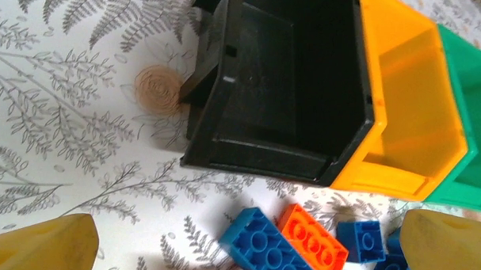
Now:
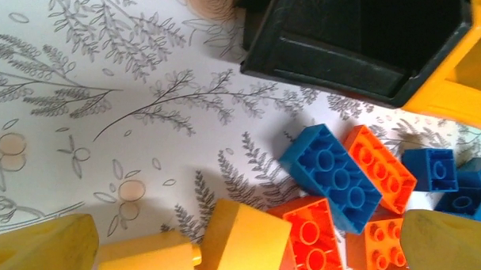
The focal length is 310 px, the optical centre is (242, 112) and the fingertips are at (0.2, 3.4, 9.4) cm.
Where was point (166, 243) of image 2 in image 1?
out of view
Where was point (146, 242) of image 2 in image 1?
out of view
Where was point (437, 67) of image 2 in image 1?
[353, 154]
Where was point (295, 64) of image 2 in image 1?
[229, 158]
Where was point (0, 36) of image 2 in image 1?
out of view
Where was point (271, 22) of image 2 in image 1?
[204, 127]
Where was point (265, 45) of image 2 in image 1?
[201, 144]
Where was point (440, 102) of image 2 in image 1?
[362, 180]
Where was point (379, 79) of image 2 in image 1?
[305, 165]
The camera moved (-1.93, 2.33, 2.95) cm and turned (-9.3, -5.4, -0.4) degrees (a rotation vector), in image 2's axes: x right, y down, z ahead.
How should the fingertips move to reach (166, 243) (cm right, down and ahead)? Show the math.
In image 1: out of view, so can't triangulate
Depth by eye ≈ 13.9 cm
Right of the camera = (x - centre x) · depth / focal length = (166 - 242) · 13.9 / 310 = -3.4 cm
Down from the camera = (y - centre y) · depth / focal length = (243 - 112) · 13.9 / 310 = 5.9 cm
Offset = (right, down, depth) - fingertips = (-3.4, 5.9, 13.9) - (0.2, 3.4, 9.4) = (-3.6, 2.5, 4.5) cm
Between the fingers? no
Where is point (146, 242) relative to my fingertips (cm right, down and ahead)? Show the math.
In image 1: out of view, so can't triangulate
Depth by eye ≈ 14.6 cm
Right of the camera = (x - centre x) · depth / focal length = (146 - 242) · 14.6 / 310 = -4.5 cm
Down from the camera = (y - centre y) · depth / focal length = (242 - 112) · 14.6 / 310 = 6.1 cm
Offset = (right, down, depth) - fingertips = (-4.5, 6.1, 14.6) - (0.2, 3.4, 9.4) = (-4.7, 2.7, 5.2) cm
Between the fingers? no
